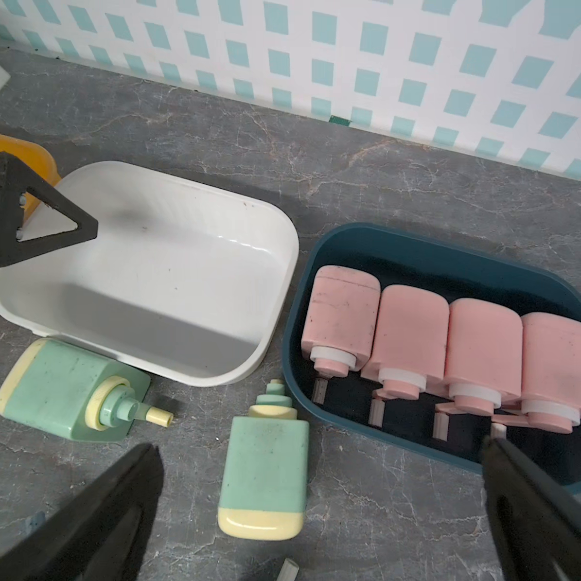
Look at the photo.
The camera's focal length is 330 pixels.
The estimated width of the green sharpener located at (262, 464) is 5.3 centimetres.
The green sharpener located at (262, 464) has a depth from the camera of 21.0 centimetres.
